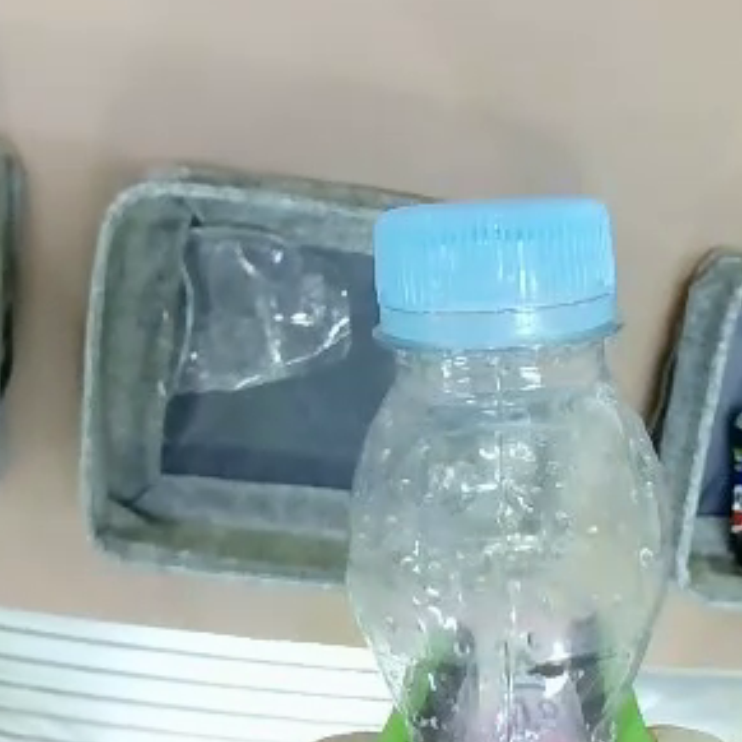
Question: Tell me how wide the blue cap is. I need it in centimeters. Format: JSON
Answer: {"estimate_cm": 1.6}

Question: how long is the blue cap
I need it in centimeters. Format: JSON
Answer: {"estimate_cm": 2.9}

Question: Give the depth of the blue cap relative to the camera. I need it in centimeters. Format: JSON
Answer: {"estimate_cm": 10.2}

